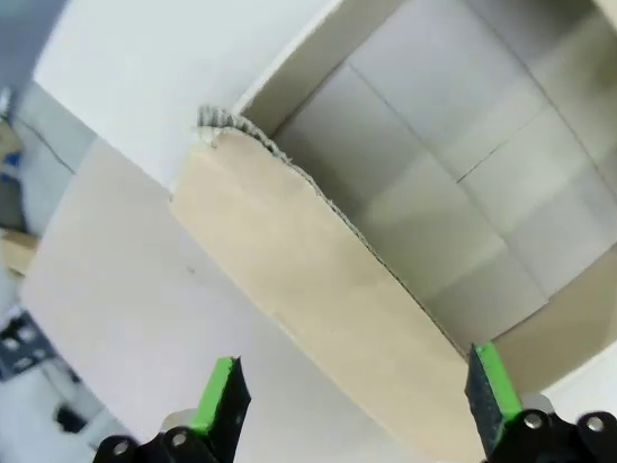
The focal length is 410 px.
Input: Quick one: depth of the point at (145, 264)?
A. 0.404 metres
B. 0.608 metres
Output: A.
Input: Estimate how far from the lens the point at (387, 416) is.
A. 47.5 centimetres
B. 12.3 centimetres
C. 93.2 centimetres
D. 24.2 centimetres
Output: D.
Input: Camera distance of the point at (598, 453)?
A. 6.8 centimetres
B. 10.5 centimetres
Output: A.
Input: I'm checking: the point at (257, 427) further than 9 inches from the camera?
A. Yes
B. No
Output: A.
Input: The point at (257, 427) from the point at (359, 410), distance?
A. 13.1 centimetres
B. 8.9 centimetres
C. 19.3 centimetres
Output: A.
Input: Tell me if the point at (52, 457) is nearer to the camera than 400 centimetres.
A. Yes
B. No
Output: A.
